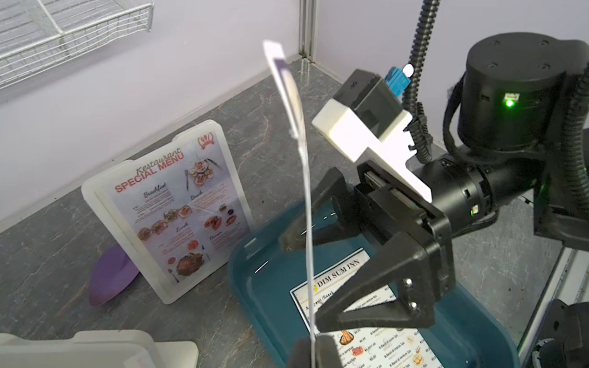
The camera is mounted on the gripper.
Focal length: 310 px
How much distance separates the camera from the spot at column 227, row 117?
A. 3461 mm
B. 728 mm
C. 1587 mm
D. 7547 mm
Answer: B.
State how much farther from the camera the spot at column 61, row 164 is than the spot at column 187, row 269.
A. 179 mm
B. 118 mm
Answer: B.
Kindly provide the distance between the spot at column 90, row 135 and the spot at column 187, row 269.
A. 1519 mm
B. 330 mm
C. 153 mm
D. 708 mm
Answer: B.
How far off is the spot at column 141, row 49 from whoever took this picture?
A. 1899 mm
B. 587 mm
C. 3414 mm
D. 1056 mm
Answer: B.
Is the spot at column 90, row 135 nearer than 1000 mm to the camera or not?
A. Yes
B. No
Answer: A.
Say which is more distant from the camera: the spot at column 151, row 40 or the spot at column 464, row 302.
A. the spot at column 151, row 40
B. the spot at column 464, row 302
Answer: A.
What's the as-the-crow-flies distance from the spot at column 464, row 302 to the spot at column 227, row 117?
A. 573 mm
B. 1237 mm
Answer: A.
